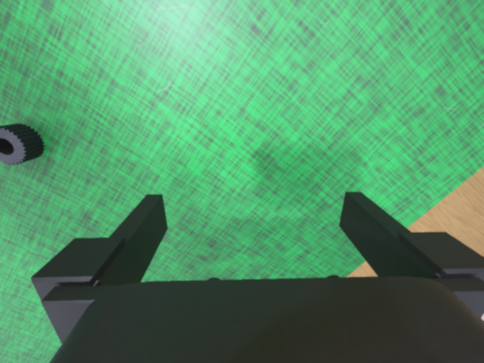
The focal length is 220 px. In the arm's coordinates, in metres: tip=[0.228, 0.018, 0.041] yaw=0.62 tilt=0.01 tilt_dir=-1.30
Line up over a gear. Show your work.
Gear: pixel (21, 142)
Going straight down, the gripper lands at: (251, 189)
Error right in the image ≈ -0.140 m
Error up in the image ≈ 0.040 m
Image right, in the arm's axes = (cos(yaw), sin(yaw)) = (cos(0.62), sin(0.62)) = (0.814, 0.581)
Image up, in the arm's axes = (-sin(yaw), cos(yaw)) = (-0.581, 0.814)
Move = error right × image right + error up × image up = -0.140 × (0.814, 0.581) + 0.040 × (-0.581, 0.814) = (-0.137, -0.049) m
New position = tip + move = (0.228, 0.018) + (-0.137, -0.049) = (0.091, -0.031) m
Distance to move = √((-0.137)² + (-0.049)²) = 0.145 m
Lined up already (within 0.02 m)? 0.145 ≥ 0.02, so no
